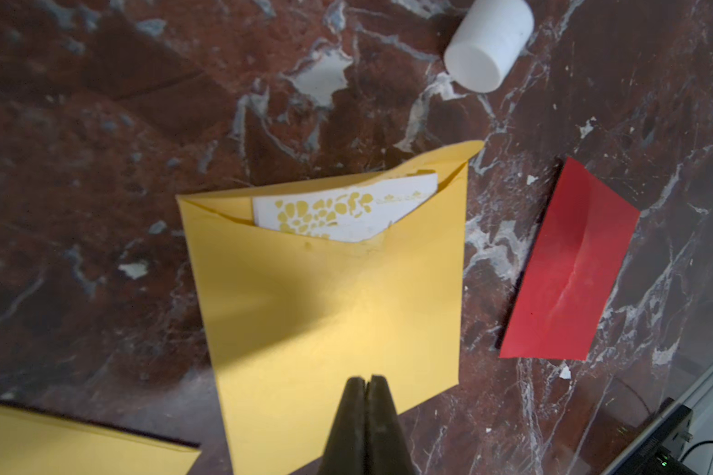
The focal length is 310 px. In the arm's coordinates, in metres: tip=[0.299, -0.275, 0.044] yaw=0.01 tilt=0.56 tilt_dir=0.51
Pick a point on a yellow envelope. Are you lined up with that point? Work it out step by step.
Yellow envelope: pixel (62, 464)
Spot straight below the gripper: (331, 343)
Gap right in the picture ≈ -0.082 m
Gap up in the picture ≈ -0.012 m
Picture right, in the arm's axes = (cos(yaw), sin(yaw)) = (cos(0.01), sin(0.01)) = (1.000, 0.010)
Picture up, in the arm's axes = (-sin(yaw), cos(yaw)) = (-0.010, 1.000)
Move = gap right × picture right + gap up × picture up = -0.082 × (1.000, 0.010) + (-0.012) × (-0.010, 1.000) = (-0.082, -0.013) m
Target = tip + move = (0.299, -0.275) + (-0.082, -0.013) = (0.217, -0.288) m
Length of the move = √((-0.082)² + (-0.013)²) = 0.083 m
Lined up (within 0.02 m)? 0.083 ≥ 0.02, so no
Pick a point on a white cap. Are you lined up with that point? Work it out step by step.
White cap: pixel (495, 30)
Spot straight below the gripper: (331, 343)
Gap right in the picture ≈ 0.053 m
Gap up in the picture ≈ 0.105 m
Picture right, in the arm's axes = (cos(yaw), sin(yaw)) = (cos(0.01), sin(0.01)) = (1.000, 0.010)
Picture up, in the arm's axes = (-sin(yaw), cos(yaw)) = (-0.010, 1.000)
Move = gap right × picture right + gap up × picture up = 0.053 × (1.000, 0.010) + 0.105 × (-0.010, 1.000) = (0.052, 0.106) m
Target = tip + move = (0.299, -0.275) + (0.052, 0.106) = (0.351, -0.169) m
Length of the move = √(0.052² + 0.106²) = 0.118 m
Lined up (within 0.02 m)? 0.118 ≥ 0.02, so no
